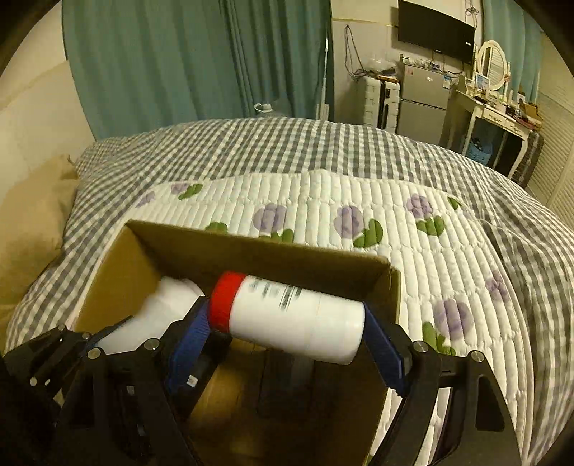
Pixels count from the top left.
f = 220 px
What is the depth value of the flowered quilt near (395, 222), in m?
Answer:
0.258
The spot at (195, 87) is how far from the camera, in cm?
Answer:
121.1
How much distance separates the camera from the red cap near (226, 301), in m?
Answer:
0.098
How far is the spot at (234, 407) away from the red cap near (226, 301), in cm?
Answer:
14.1
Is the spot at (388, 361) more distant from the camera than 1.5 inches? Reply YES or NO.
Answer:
YES
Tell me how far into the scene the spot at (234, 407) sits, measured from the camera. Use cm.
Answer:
15.8
